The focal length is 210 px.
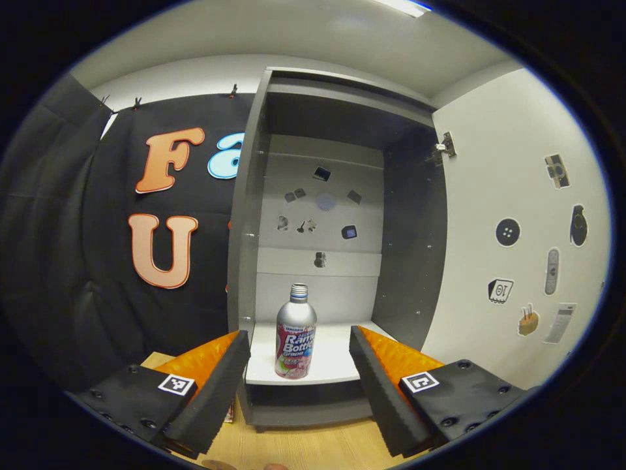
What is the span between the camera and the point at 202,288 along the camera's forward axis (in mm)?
645

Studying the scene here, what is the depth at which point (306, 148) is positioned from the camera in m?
0.578

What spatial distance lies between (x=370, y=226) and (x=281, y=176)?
30.5 cm

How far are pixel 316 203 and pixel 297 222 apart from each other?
0.081m

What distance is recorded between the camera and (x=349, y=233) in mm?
588

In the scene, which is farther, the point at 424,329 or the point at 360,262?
the point at 360,262

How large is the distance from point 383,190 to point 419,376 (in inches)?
24.46

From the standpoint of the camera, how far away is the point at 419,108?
0.361m

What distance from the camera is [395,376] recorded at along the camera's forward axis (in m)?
0.073

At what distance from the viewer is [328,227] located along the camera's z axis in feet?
1.900

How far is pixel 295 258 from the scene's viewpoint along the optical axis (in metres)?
0.548

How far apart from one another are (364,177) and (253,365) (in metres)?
0.622

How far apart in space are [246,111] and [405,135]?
65.9 centimetres

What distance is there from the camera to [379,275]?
58.7 cm

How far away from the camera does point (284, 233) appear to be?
1.826 ft

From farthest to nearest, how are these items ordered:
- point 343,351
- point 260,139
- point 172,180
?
point 172,180 > point 343,351 > point 260,139

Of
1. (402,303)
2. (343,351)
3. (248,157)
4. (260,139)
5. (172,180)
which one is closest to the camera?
(248,157)

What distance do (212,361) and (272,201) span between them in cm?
50.5

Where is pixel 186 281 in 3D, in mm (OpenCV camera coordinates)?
(-452, 192, 636)

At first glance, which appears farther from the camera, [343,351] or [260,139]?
[343,351]

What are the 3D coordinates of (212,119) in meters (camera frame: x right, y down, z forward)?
(-0.415, -0.563, 0.687)

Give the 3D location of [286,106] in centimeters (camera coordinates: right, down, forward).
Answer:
(-5.0, -31.1, 36.4)

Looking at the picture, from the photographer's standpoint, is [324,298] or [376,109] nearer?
[376,109]
